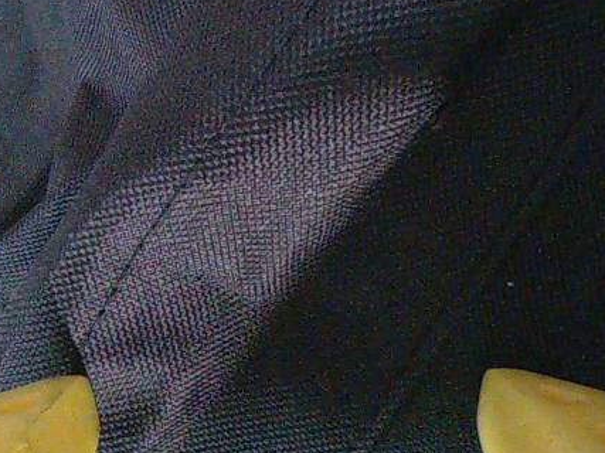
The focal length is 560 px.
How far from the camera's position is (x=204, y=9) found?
8.4 centimetres

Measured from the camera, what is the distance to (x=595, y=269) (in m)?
0.088

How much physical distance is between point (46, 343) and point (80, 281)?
1.5cm

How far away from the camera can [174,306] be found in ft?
0.299

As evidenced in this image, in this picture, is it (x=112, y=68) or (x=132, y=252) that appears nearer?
(x=132, y=252)

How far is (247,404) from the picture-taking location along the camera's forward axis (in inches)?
3.86

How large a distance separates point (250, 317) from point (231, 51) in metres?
0.044

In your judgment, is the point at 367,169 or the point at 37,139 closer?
the point at 367,169

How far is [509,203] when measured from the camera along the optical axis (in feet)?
0.290

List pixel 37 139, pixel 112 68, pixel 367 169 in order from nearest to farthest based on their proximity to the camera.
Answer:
pixel 367 169
pixel 112 68
pixel 37 139

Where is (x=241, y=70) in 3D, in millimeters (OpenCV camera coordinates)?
(-9, -22, 78)

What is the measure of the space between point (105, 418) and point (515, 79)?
88 mm

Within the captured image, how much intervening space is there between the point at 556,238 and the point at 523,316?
0.044 feet

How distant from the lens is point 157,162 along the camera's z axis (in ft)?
0.269

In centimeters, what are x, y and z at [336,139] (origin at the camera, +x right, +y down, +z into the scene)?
(0.5, -1.3, 8.0)

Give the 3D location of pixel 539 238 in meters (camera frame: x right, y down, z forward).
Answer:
(0.037, 0.002, 0.089)

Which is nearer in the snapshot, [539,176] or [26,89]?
[539,176]

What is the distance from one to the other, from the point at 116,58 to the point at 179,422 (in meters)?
0.079

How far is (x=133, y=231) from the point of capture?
85mm

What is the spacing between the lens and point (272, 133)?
3.12 inches

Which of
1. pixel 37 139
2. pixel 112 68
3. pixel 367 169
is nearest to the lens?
pixel 367 169

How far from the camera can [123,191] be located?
8.4 centimetres

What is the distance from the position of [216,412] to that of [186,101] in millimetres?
54
